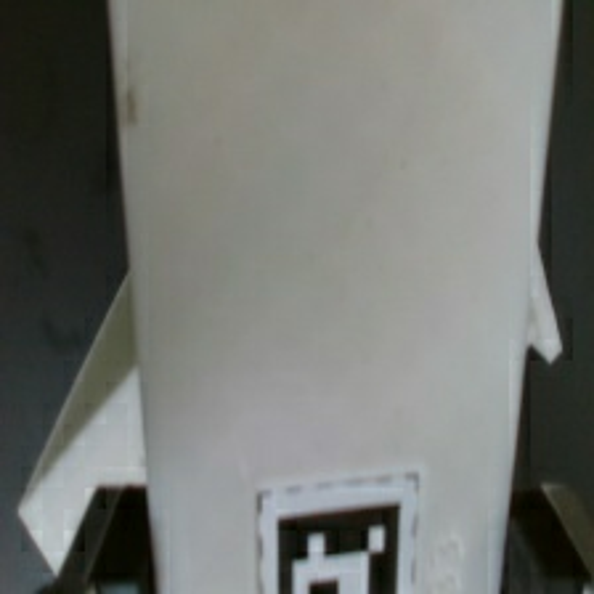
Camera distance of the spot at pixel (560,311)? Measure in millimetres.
About 254 millimetres

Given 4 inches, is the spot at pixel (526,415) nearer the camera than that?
No

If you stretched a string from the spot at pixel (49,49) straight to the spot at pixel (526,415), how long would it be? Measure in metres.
About 0.289 metres

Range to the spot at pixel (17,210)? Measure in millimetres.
About 211 millimetres

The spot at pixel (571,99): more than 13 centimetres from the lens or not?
Yes

